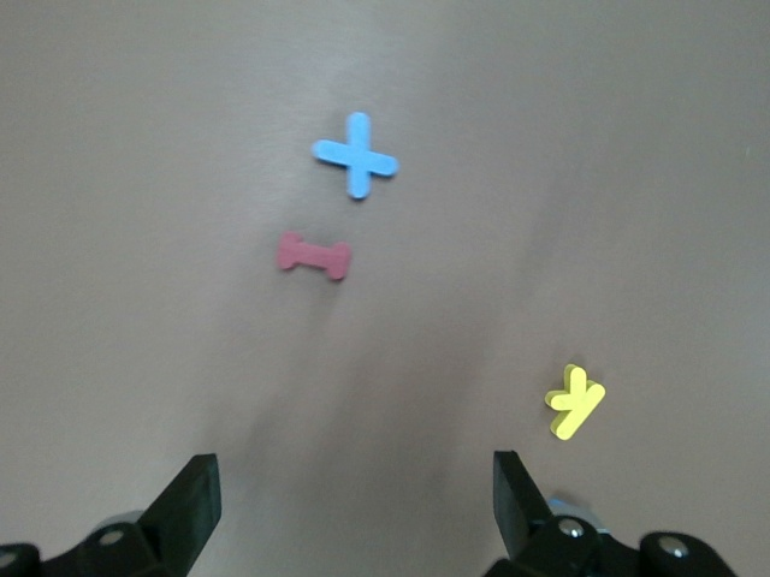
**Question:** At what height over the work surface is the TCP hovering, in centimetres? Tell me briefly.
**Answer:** I'd estimate 6.3 cm.

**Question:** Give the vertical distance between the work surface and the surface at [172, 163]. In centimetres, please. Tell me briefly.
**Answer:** Its height is 0.0 cm.

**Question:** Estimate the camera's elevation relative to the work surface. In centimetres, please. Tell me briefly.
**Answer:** It's 22.1 cm up.

